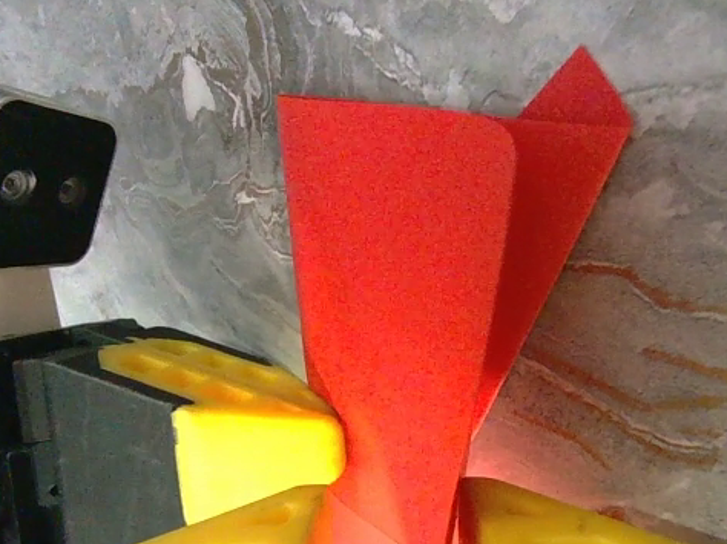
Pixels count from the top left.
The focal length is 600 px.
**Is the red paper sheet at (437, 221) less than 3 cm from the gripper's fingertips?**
no

